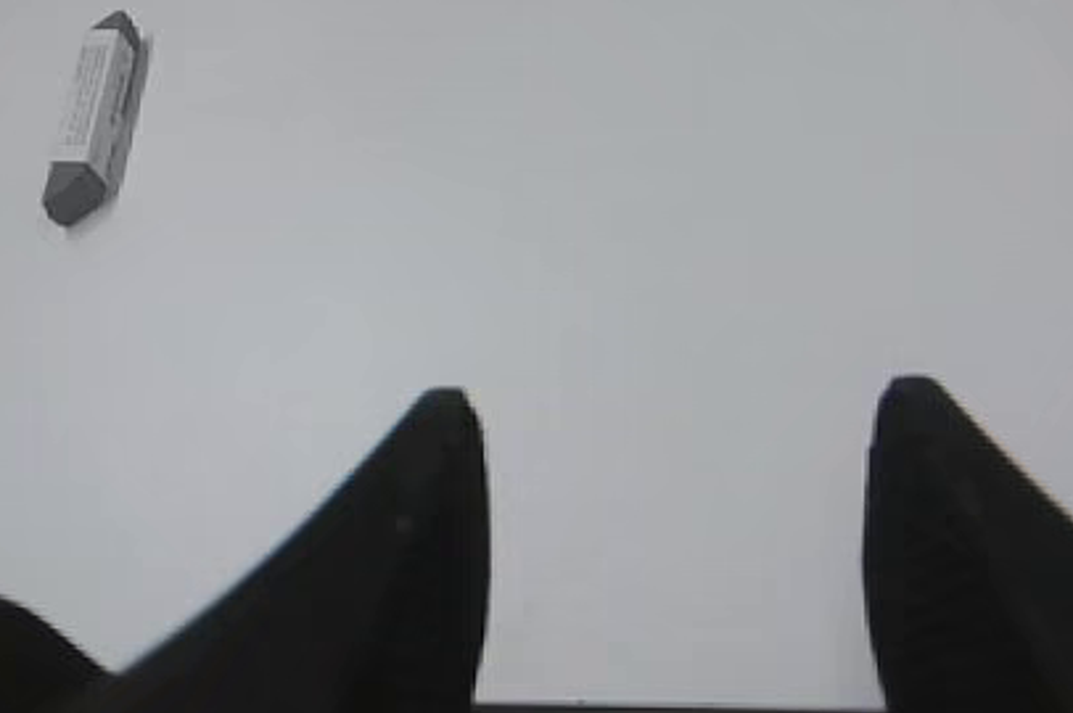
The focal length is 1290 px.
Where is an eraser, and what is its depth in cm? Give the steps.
Location: (101, 109)
Endpoints: (73, 222), (123, 14)
Apparent size = √((123 − 73)² + (222 − 14)²) = 214 px
Actual size ≈ 6.3 cm
Distance from the camera = focal length × actual size / apparent size = 1290 × 6.3 / 214 = 38.0 cm
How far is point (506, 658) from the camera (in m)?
0.309
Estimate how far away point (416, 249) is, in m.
0.359
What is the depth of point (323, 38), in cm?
39.2
